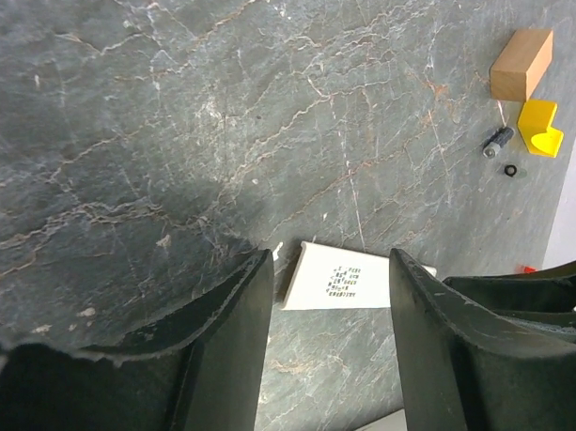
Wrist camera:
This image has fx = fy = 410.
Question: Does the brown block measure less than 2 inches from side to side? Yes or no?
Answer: Yes.

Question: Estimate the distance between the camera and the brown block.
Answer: Close to 10.3 inches.

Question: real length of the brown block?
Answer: Approximately 2.2 inches.

